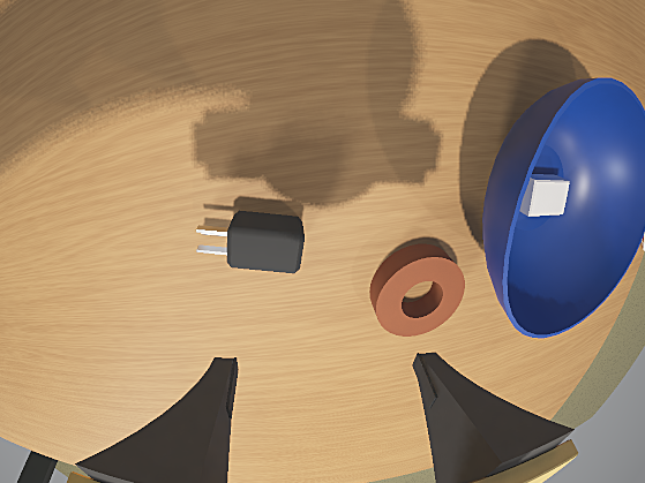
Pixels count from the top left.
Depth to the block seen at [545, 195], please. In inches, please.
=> 6.8
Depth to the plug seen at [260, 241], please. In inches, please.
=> 6.1
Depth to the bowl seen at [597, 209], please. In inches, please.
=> 7.1
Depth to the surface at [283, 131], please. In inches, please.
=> 6.3
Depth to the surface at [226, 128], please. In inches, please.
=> 6.1
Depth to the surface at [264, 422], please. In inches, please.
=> 11.1
